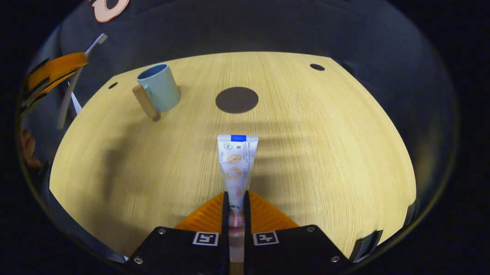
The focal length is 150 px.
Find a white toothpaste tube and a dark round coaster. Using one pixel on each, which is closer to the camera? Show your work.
White toothpaste tube: pixel (236, 157), depth ≈ 15.0 cm
Dark round coaster: pixel (236, 99), depth ≈ 32.1 cm
Comparison: 15.0 < 32.1
Answer: white toothpaste tube
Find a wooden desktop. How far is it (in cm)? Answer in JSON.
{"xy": [316, 152], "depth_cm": 22.0}
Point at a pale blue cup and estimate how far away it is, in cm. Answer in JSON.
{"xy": [159, 87], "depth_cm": 27.3}
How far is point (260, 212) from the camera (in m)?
0.101
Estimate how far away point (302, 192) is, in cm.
18.1
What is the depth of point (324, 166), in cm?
20.2
